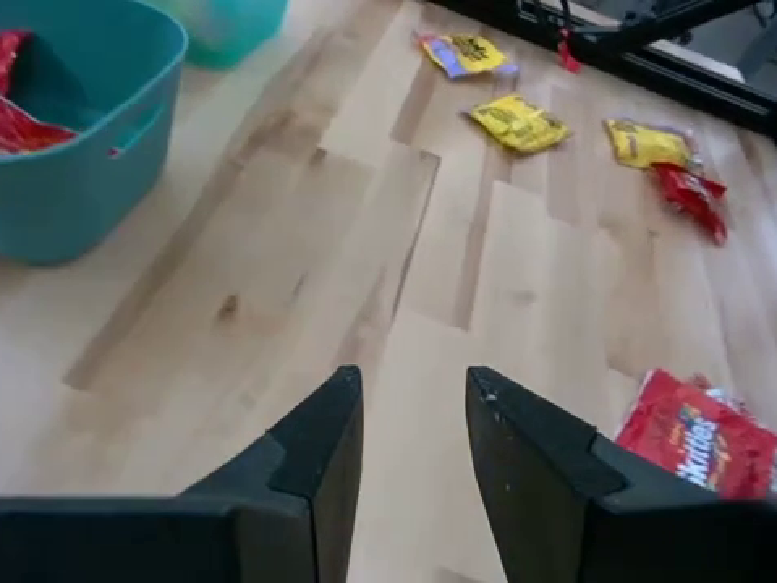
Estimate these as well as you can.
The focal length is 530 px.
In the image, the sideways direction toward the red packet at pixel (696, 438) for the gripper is right.
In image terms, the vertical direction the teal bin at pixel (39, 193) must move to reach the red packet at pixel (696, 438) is down.
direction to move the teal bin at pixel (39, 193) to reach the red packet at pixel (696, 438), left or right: right
